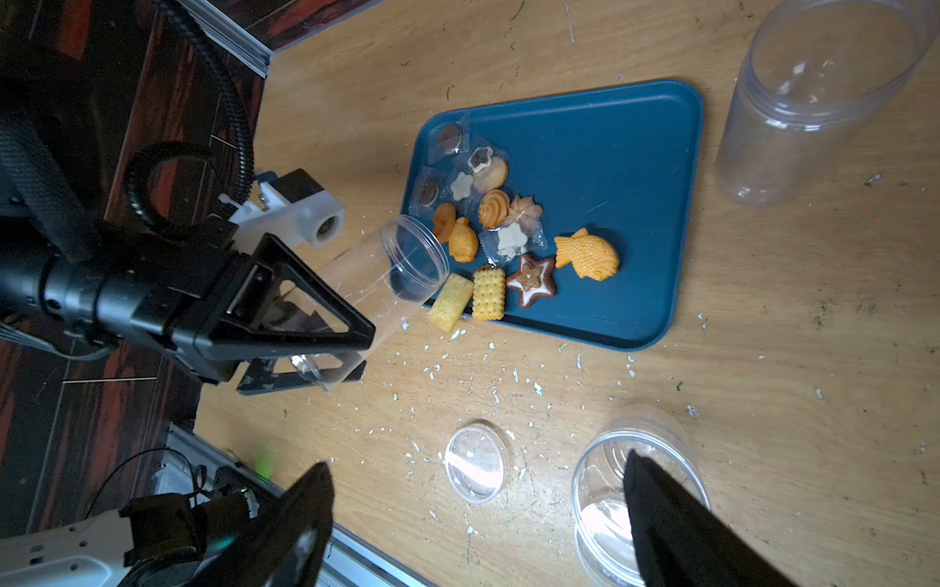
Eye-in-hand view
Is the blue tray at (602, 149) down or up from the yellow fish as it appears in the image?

up

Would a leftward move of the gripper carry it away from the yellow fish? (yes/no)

Yes.

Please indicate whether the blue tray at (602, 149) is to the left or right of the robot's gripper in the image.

right

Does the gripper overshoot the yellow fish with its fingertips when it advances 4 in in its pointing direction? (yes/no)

No.

